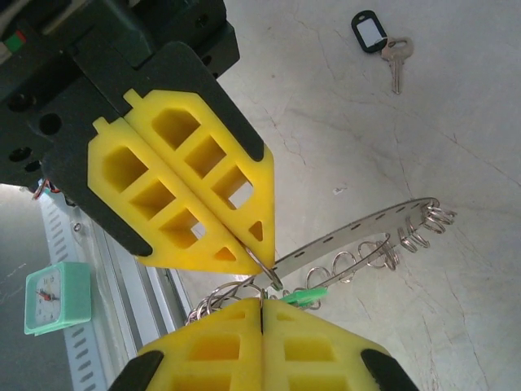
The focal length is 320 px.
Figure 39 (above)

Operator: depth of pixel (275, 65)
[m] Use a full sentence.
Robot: From the viewpoint of this photo, pixel (275, 65) is 0.319 m away.
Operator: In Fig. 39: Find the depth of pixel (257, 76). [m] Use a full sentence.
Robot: The camera's distance to pixel (257, 76) comes out to 0.324 m.
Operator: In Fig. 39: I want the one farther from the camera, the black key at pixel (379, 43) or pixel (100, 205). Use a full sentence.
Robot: Between the black key at pixel (379, 43) and pixel (100, 205), the one lying at greater depth is the black key at pixel (379, 43).
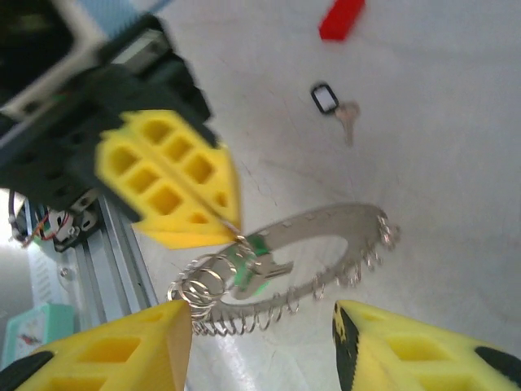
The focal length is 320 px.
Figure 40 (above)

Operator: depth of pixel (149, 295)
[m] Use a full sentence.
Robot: The camera's distance to pixel (149, 295) comes out to 0.330 m.
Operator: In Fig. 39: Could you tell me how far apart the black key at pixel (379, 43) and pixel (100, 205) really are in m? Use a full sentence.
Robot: Between the black key at pixel (379, 43) and pixel (100, 205), the distance is 0.276 m.
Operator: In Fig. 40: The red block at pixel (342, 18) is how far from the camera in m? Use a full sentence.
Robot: The camera's distance to the red block at pixel (342, 18) comes out to 0.373 m.
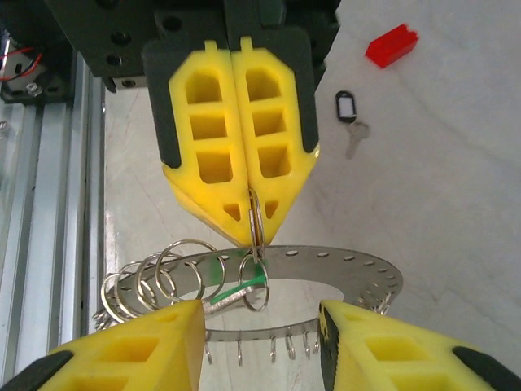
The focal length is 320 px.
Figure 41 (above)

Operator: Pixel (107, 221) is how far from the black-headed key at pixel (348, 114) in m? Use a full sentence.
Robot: Measured point to point, the black-headed key at pixel (348, 114) and pixel (107, 221) are 0.274 m apart.
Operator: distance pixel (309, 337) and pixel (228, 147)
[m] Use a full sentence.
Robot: Pixel (228, 147) lies at a distance from pixel (309, 337) of about 0.214 m.
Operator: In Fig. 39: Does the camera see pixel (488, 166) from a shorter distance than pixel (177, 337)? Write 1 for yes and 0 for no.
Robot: 0
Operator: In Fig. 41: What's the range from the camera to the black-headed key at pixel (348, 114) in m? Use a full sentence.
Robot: The camera's distance to the black-headed key at pixel (348, 114) comes out to 0.360 m.
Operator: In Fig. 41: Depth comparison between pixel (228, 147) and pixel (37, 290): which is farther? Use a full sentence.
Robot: Of pixel (228, 147) and pixel (37, 290), the more distant from the viewpoint is pixel (37, 290).
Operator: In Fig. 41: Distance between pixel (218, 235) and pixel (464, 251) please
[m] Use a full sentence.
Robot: The straight-line distance between pixel (218, 235) and pixel (464, 251) is 0.234 m.
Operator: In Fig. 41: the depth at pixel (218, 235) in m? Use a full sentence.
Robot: The depth of pixel (218, 235) is 0.291 m.
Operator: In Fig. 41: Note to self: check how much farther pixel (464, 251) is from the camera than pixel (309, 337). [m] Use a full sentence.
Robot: The depth gap between pixel (309, 337) and the farther pixel (464, 251) is 0.042 m.
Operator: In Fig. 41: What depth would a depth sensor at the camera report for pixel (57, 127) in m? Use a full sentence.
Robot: Pixel (57, 127) lies at roughly 0.331 m from the camera.
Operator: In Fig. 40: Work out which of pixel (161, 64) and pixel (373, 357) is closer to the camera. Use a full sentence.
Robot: Measured from the camera, the closer of pixel (161, 64) and pixel (373, 357) is pixel (373, 357).
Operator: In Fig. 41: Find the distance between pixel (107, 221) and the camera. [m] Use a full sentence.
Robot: Pixel (107, 221) has a depth from the camera of 0.290 m.
